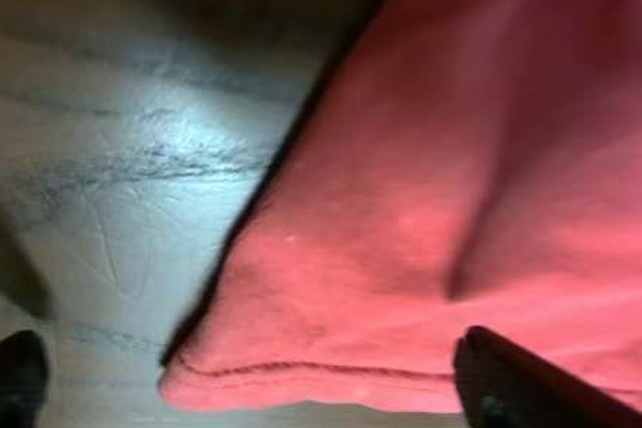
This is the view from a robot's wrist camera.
Question: Left or right of the claw is the red cloth at (487, 199)?
Answer: Right, no doubt.

Question: If the end effector travels 2 centimeters straight along where it's pointed, does it stop short of the red cloth at (487, 199)? Return a boolean.
Answer: False

Question: In the gripper's own coordinates, how far up or down is the red cloth at (487, 199) from its approach axis?
Answer: 3 centimeters up.

